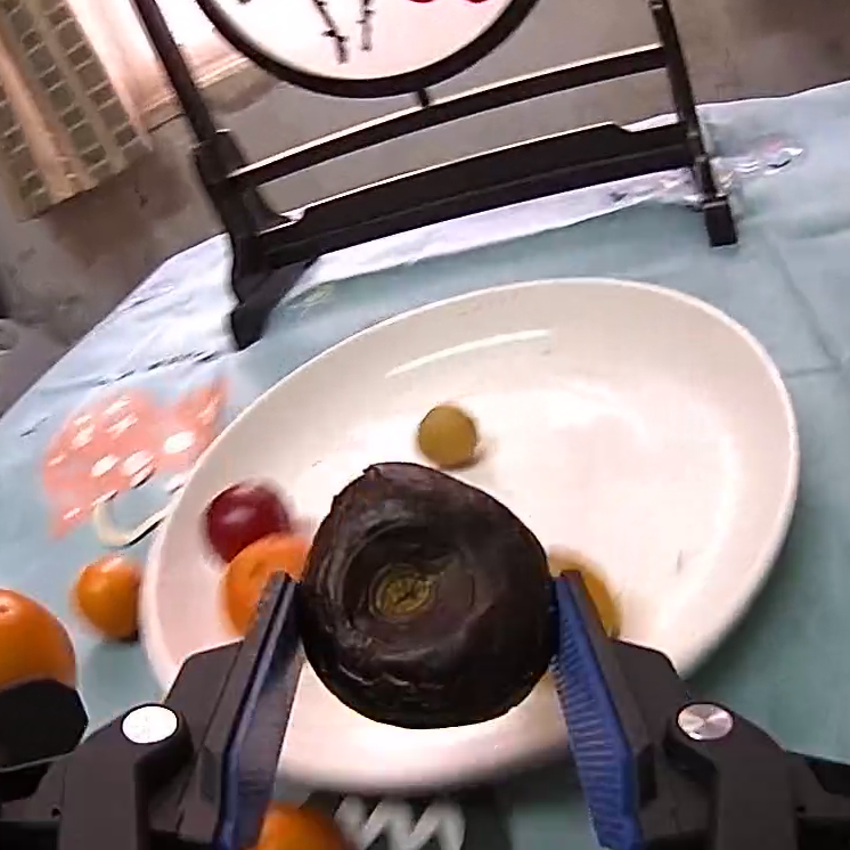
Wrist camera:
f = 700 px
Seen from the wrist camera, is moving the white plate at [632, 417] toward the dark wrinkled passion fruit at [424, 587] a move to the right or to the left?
left

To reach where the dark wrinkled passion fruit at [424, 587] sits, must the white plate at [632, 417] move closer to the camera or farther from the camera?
closer

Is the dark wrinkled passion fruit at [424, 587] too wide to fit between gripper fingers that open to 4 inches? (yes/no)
No

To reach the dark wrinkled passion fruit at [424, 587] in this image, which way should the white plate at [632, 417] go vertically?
down

